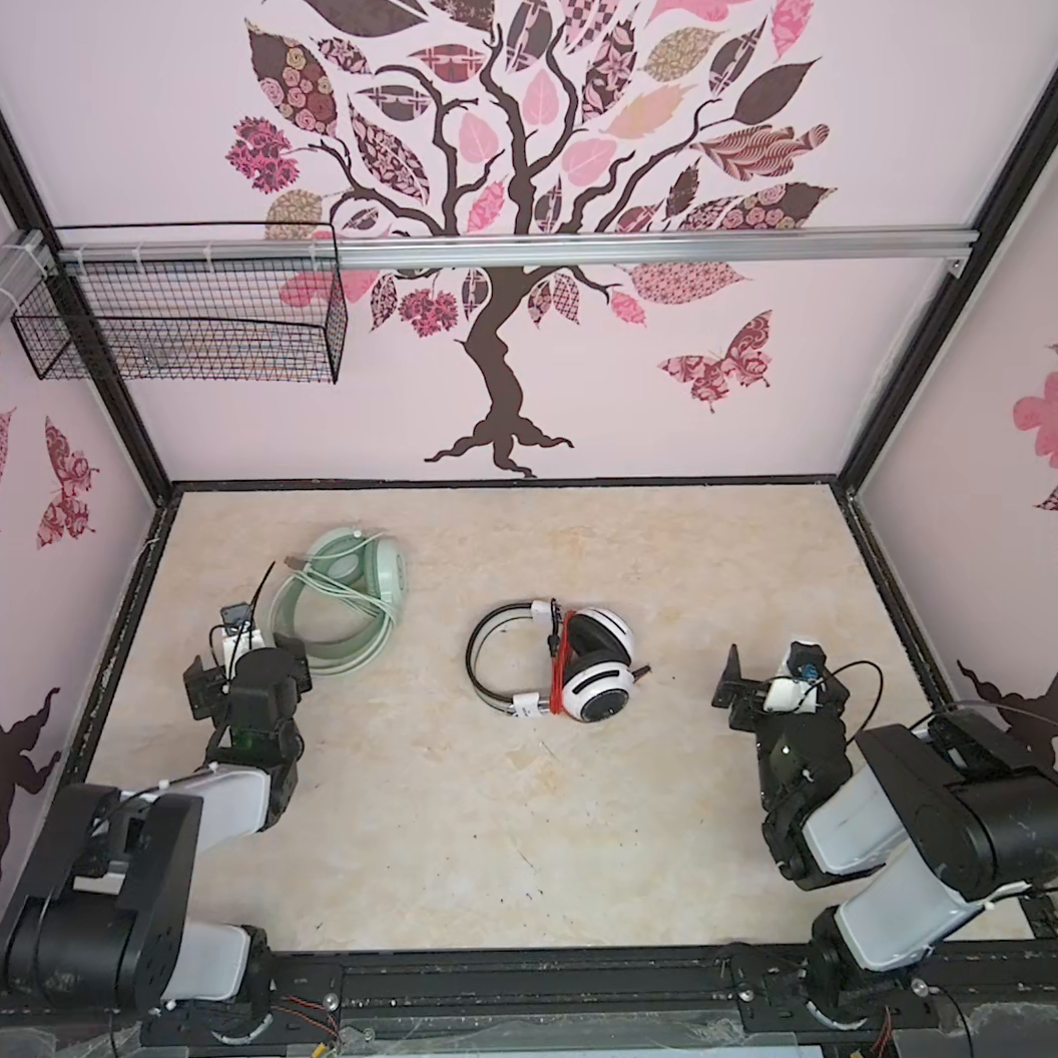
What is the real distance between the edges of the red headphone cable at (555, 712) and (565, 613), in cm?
12.8
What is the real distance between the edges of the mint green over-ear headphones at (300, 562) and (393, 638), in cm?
17.3
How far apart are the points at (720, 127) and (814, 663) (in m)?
0.622
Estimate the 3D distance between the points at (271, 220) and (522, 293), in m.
0.345
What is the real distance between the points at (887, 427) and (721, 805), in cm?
67.6
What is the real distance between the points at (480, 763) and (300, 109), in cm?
80.5
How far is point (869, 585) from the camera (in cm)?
111.1
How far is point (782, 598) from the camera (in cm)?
108.9
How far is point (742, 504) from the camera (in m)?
1.198
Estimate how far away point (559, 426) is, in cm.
121.5
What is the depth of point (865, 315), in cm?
107.4
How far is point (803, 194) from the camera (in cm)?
91.5
